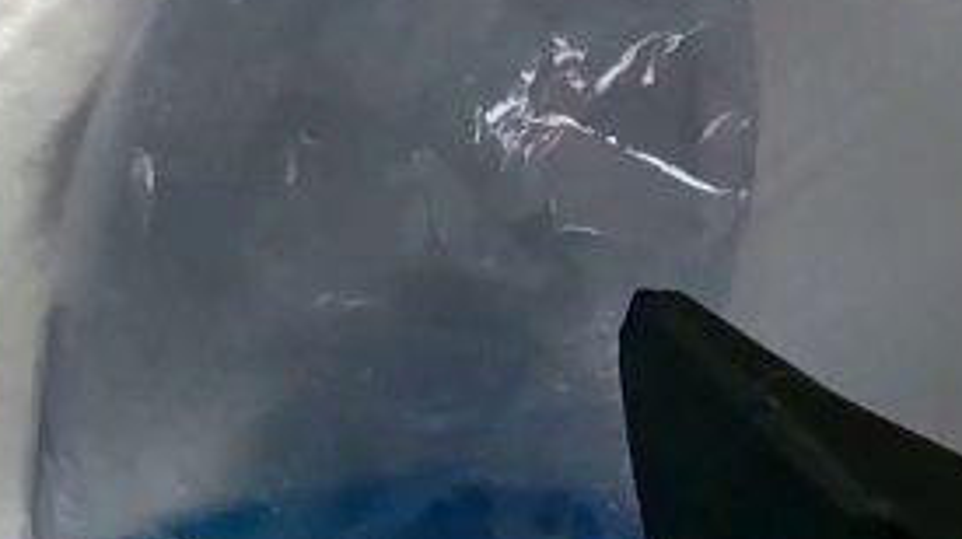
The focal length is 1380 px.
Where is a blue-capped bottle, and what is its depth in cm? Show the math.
Pixel: (428, 117)
Edges: (78, 173), (725, 290)
Size in the image = √((725 − 78)² + (290 − 173)²) = 657 px
Actual size ≈ 7.8 cm
Distance = focal length × actual size ÷ size in the image = 1380 × 7.8 ÷ 657 = 16.4 cm
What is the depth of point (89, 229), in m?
0.167
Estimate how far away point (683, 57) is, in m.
0.153
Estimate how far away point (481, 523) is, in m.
0.159
